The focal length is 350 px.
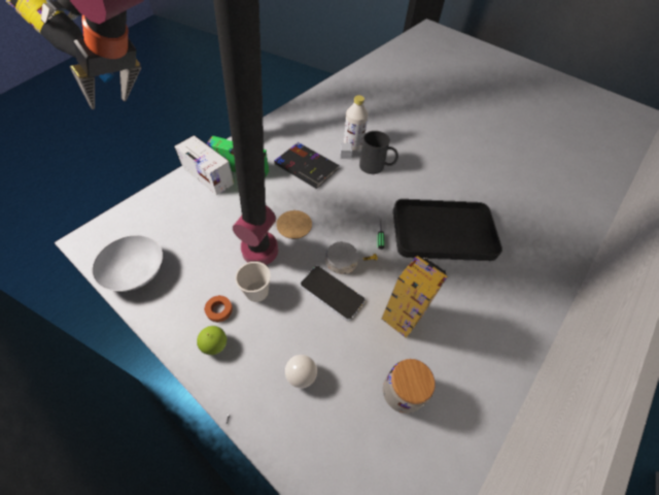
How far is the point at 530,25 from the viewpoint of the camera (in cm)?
226.3

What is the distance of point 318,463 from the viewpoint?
675 millimetres

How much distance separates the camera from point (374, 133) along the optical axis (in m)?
1.092

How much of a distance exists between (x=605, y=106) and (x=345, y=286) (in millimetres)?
1352

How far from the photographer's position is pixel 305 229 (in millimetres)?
986

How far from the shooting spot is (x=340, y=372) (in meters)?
0.773

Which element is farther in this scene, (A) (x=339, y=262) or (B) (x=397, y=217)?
(B) (x=397, y=217)

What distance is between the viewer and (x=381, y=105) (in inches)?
52.80

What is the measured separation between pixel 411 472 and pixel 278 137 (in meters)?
1.021

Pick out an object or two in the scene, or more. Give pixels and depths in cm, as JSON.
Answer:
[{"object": "ball", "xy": [301, 371], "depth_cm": 70.7}, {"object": "coaster", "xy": [293, 224], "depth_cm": 99.5}, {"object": "bottle", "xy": [355, 123], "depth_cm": 110.4}]

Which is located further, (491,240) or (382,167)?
(382,167)

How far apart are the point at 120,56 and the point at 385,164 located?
0.746m

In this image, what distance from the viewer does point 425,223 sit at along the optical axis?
1020 millimetres

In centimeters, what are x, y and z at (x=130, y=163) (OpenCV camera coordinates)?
(-136.7, -57.6, 242.5)

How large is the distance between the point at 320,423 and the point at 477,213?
72.6 cm

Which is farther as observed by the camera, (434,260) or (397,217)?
(397,217)

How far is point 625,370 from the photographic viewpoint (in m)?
0.494

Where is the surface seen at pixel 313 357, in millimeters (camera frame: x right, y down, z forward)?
(-36, 245, 790)
